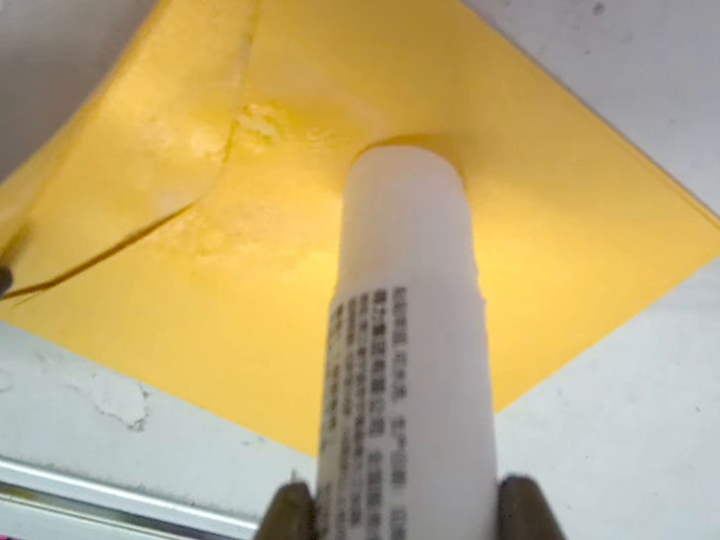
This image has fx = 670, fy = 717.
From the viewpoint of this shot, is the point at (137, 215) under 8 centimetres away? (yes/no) No.
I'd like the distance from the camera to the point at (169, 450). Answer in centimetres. About 18.6 centimetres.
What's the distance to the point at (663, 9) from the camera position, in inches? 3.8 inches.
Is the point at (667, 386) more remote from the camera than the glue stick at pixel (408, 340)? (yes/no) Yes.
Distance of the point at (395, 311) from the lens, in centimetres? Roughly 9.6 centimetres.
